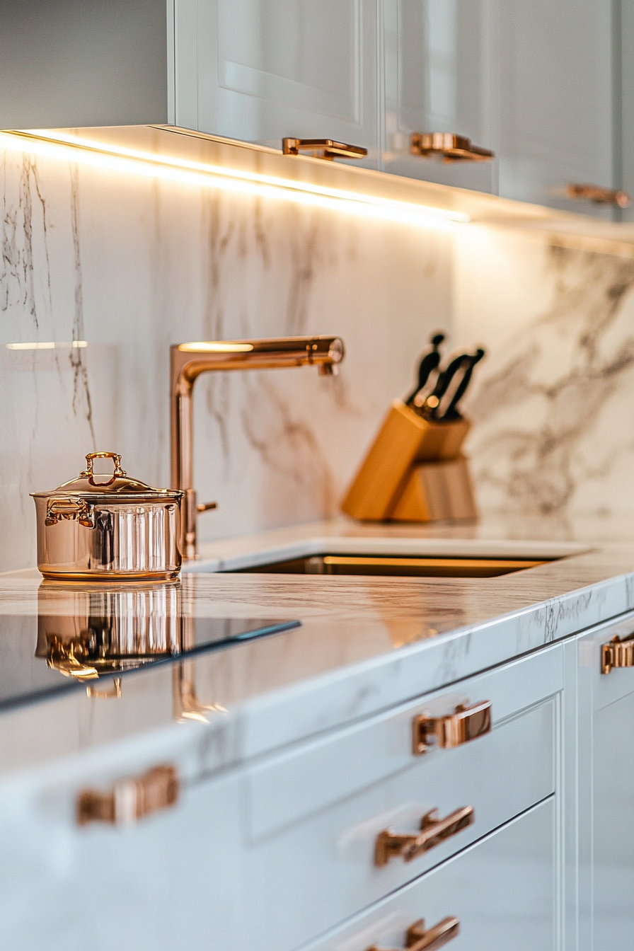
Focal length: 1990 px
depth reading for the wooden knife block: 11 ft
